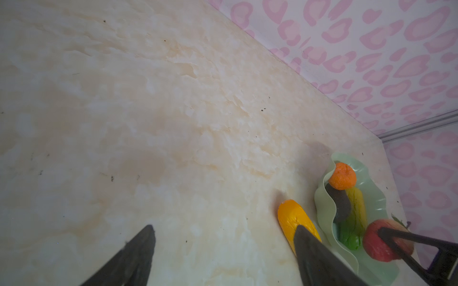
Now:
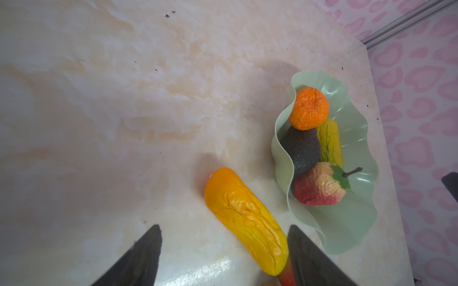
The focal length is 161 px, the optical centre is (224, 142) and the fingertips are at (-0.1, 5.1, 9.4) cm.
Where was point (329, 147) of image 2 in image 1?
[356, 207]
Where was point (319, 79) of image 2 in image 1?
[348, 159]
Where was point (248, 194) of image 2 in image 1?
[307, 219]
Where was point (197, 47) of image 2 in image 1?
[274, 127]
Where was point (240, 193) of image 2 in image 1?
[303, 216]
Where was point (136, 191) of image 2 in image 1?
[244, 199]
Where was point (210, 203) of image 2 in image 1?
[281, 220]
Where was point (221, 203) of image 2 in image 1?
[290, 221]
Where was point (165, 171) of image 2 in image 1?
[257, 193]
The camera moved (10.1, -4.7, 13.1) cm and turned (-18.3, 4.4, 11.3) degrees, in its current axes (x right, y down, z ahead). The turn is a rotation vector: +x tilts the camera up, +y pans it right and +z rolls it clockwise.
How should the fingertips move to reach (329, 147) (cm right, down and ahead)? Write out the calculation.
In image 1: (356, 207)
Lens distortion: small, but non-square pixels can throw off triangulation
Depth by eye ≈ 24.0 cm
Right of the camera = (x - centre x) * depth / focal length = (329 - 224) * 24.0 / 161 = 15.7 cm
Down from the camera = (y - centre y) * depth / focal length = (147 - 142) * 24.0 / 161 = 0.7 cm
Offset = (right, down, depth) - fingertips = (15.7, 0.7, 24.0) - (-0.1, 5.1, 9.4) = (15.8, -4.4, 14.6) cm
Between the fingers? no
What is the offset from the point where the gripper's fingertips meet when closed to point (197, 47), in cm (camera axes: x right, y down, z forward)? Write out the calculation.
In image 1: (274, 127)
Lens distortion: small
Without the rotation = (274, 127) rotated by (18.3, -4.4, -11.3) degrees = (255, 63)
Parallax in x = 255 - 197 = 58 px
Pixels from centre = 255 - 224 = 31 px
Depth = (focal length * move right - pixels from centre * move ahead) / parallax = (161 * 10.1 - 31 * 13.1) / 58 = (1626.1 - 406.1) / 58 = 1220 / 58 = 21.0 cm
Right of the camera ≈ -3.5 cm
Down from the camera ≈ -11.6 cm
Offset = (right, down, depth) - fingertips = (-3.5, -11.6, 21.0) - (-0.1, 5.1, 9.4) = (-3.4, -16.7, 11.6) cm
Between the fingers? no
